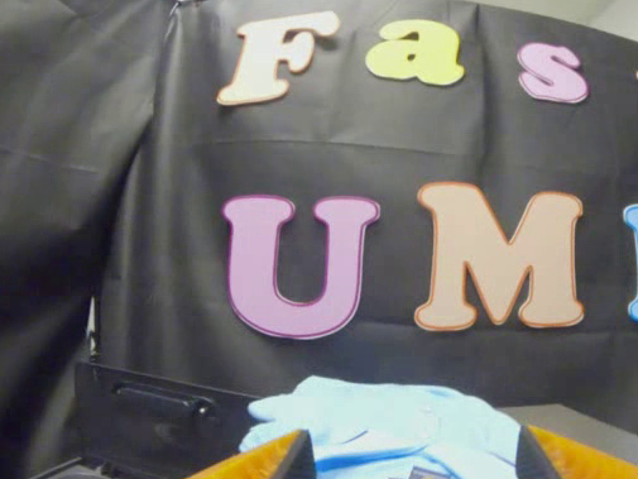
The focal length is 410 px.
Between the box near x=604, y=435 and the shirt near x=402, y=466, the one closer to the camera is the shirt.
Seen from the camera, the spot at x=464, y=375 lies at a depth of 704 millimeters.
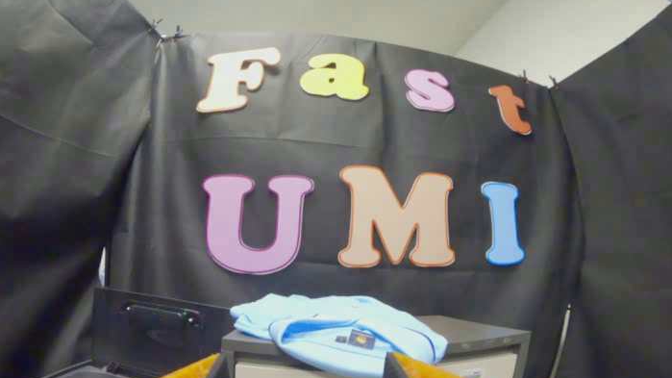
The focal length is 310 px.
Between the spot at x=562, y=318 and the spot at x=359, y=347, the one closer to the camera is the spot at x=359, y=347.
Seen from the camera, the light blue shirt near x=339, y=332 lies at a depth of 323 millimeters.
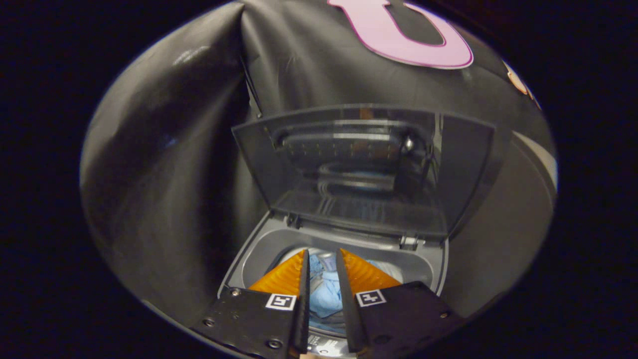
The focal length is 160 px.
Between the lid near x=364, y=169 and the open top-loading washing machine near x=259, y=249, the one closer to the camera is the lid.
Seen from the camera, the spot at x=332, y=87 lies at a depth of 313 millimeters.
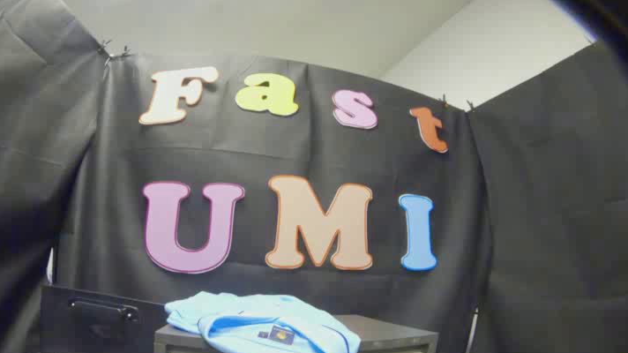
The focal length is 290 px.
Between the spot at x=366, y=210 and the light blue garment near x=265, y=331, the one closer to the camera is the light blue garment near x=265, y=331.
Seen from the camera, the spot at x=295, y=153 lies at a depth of 993 millimeters.
